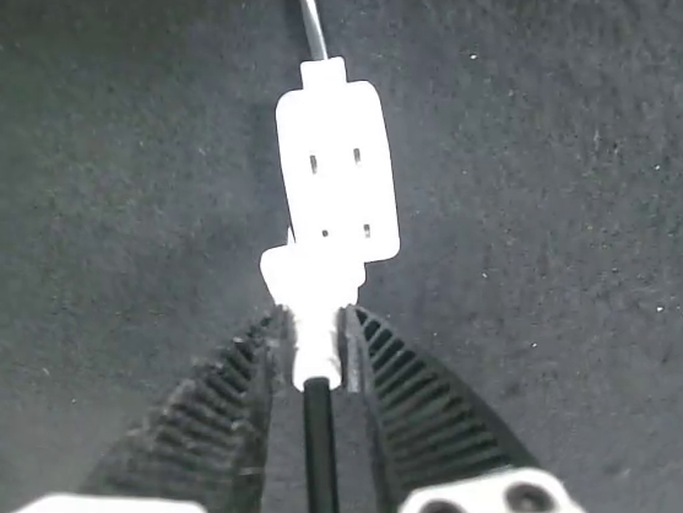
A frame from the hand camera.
> Camera-to-point at (x=363, y=289) range, in cm? Just the number.
19.2
> Would you say the white plug seen at (x=313, y=286) sits under 8 cm away from the camera? Return a boolean.
False
> distance from camera to the point at (x=108, y=314), in cm? Just the number.
19.5
> Tell me the distance between the white plug seen at (x=313, y=286) and the white outlet socket seen at (x=336, y=172). In cm, please. Just the number.
3.9
> How far do you reckon the point at (x=70, y=463) is from the point at (x=416, y=406), in cm? Just the number.
18.7
